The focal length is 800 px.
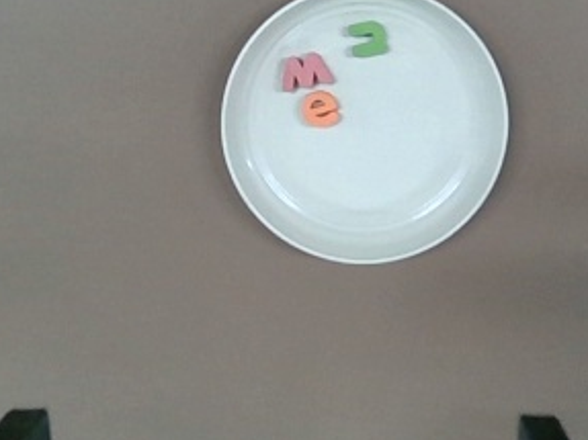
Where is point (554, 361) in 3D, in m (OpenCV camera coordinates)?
(0.201, 0.109, 0.611)

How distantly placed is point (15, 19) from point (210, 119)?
15.4cm

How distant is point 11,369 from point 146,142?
0.218 m

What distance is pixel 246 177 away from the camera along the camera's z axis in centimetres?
56.9

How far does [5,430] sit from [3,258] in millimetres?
504

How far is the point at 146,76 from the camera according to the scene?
56.9 cm

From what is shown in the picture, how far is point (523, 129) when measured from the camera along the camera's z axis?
55.8cm

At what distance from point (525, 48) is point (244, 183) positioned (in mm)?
220

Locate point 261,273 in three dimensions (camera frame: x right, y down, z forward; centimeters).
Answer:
(-2.4, 3.9, 60.9)

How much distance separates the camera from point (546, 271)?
590mm

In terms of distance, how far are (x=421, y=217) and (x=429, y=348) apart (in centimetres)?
10.9

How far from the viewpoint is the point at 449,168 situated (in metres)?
0.566

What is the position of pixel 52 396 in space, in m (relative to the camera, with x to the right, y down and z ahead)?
(-0.190, 0.138, 0.654)

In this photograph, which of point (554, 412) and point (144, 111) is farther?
point (554, 412)

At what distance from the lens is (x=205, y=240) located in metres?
0.604

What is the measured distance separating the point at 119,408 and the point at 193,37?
0.986 feet

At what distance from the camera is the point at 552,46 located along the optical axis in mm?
539

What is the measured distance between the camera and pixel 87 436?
663mm

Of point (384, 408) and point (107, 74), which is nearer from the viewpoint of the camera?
point (107, 74)

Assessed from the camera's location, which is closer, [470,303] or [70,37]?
[70,37]

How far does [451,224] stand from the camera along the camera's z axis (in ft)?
1.859
